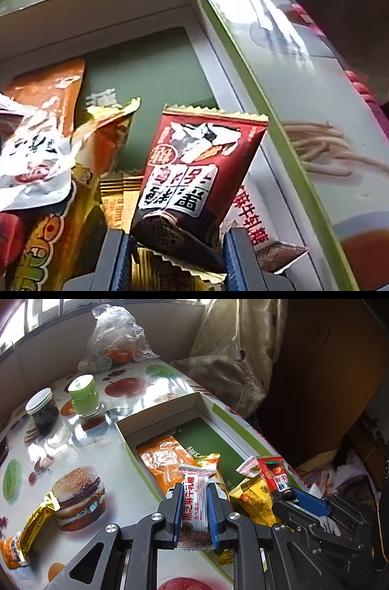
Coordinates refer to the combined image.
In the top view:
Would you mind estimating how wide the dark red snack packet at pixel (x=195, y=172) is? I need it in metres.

I'd estimate 0.030 m.

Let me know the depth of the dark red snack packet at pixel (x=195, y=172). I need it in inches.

5.1 in from the camera.

